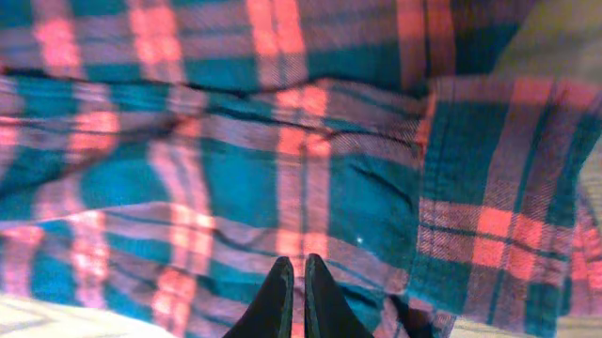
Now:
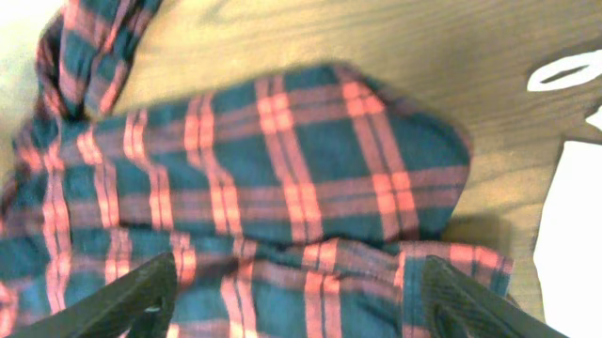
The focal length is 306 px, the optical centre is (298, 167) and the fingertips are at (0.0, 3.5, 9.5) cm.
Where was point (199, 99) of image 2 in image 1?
out of view
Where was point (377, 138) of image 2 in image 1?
out of view
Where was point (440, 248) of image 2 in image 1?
[498, 83]
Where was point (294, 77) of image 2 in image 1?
out of view
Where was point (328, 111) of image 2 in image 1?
out of view
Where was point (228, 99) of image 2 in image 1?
out of view
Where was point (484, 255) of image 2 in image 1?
[570, 91]
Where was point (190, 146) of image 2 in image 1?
out of view
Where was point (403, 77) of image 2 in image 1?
out of view
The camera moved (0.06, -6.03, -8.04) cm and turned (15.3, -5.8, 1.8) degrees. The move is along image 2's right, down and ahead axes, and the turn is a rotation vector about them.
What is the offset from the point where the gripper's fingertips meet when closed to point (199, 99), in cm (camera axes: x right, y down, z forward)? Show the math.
Match in image 1: out of view, so can't triangulate
Depth by eye ≈ 29.7 cm
Right of the camera = (x − centre x) × depth ÷ focal length = (199 − 298) × 29.7 ÷ 306 = -9.6 cm
Down from the camera = (y − centre y) × depth ÷ focal length = (99 − 167) × 29.7 ÷ 306 = -6.6 cm
From the fingertips = (right, down, depth) − fingertips = (-9.6, -6.6, 29.7) − (0.0, 3.5, 9.5) = (-9.6, -10.1, 20.2) cm
Between the fingers? no
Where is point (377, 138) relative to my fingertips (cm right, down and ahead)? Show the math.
Match in image 1: out of view, so can't triangulate
Depth by eye ≈ 24.2 cm
Right of the camera = (x − centre x) × depth ÷ focal length = (377 − 298) × 24.2 ÷ 306 = 6.2 cm
Down from the camera = (y − centre y) × depth ÷ focal length = (138 − 167) × 24.2 ÷ 306 = -2.3 cm
From the fingertips = (right, down, depth) − fingertips = (6.2, -2.3, 24.2) − (0.0, 3.5, 9.5) = (6.2, -5.8, 14.7) cm
Between the fingers? no
